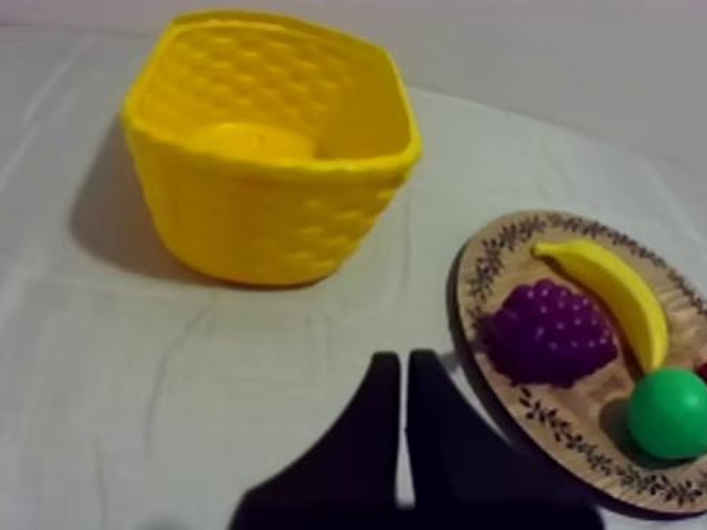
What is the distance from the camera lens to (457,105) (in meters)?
0.69

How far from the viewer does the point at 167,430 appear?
11.10 inches

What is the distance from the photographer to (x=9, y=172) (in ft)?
1.29

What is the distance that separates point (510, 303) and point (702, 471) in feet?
0.68

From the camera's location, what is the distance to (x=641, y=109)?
2.344 ft

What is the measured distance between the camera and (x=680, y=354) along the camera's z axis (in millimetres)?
439

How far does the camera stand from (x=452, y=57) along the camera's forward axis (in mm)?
659

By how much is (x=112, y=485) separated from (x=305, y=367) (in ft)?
0.47

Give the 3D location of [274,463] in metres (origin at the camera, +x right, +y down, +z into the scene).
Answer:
(-0.045, 0.109, 0.285)

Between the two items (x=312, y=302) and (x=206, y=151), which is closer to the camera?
(x=206, y=151)

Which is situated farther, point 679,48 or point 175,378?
point 679,48

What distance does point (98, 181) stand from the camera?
41.3 centimetres

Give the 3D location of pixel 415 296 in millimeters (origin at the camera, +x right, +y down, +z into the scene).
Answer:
(47, 24, 413)

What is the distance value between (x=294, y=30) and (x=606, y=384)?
1.311 ft

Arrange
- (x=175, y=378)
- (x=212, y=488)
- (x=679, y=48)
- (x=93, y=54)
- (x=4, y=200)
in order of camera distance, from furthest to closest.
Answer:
(x=679, y=48) → (x=93, y=54) → (x=4, y=200) → (x=175, y=378) → (x=212, y=488)

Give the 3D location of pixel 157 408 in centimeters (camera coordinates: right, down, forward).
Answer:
(-11.3, 8.1, 29.1)

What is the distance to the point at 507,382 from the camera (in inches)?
14.01

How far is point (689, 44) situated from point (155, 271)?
757mm

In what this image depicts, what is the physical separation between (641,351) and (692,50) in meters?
0.53

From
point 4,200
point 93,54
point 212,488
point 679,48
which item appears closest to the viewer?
point 212,488

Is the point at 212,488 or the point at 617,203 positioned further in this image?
the point at 617,203

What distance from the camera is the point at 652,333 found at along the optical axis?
398 mm

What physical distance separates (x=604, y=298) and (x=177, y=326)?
359 millimetres
